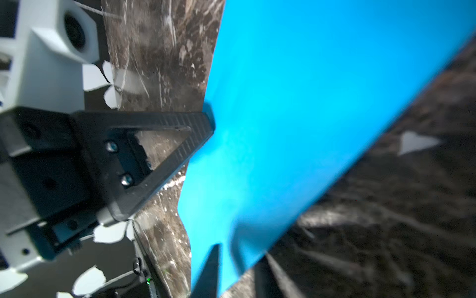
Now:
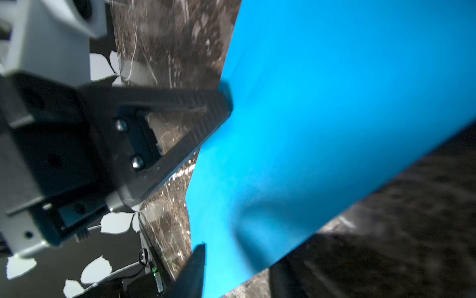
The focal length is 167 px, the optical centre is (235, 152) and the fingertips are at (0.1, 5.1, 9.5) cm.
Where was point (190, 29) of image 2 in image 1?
[177, 52]
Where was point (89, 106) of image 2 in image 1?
[81, 132]
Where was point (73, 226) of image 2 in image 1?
[66, 242]
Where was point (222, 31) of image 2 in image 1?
[205, 58]
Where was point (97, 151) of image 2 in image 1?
[88, 172]
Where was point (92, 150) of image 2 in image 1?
[84, 170]
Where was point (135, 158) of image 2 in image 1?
[124, 176]
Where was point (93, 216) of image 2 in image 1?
[85, 230]
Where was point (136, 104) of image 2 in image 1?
[125, 127]
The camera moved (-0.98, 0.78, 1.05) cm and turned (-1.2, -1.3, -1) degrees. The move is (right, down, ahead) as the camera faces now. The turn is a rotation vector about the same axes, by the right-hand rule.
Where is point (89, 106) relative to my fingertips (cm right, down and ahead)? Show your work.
In image 1: (81, 132)
Lens distortion: small, but non-square pixels can throw off triangulation
Estimated depth: about 8.8 cm
Right of the camera: about -7.7 cm
Down from the camera: about -2.2 cm
Offset = (right, down, depth) - fingertips = (-7.7, -2.2, 8.8) - (0.1, 5.1, 9.5) = (-7.8, -7.3, -0.7) cm
Would the fingertips close on that exact spot? no
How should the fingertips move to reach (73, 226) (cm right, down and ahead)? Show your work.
In image 1: (66, 242)
Lens distortion: small
Without the rotation = (66, 242) rotated by (1.2, 1.3, 1) degrees = (74, 233)
Shift in y = 233 - 226 = 7 px, too small to triangulate
Estimated depth: about 7.7 cm
Right of the camera: about -7.5 cm
Down from the camera: about 3.2 cm
Offset = (right, down, depth) - fingertips = (-7.5, 3.2, 7.7) - (0.1, 5.1, 9.5) = (-7.6, -1.9, -1.8) cm
Would the fingertips close on that exact spot? no
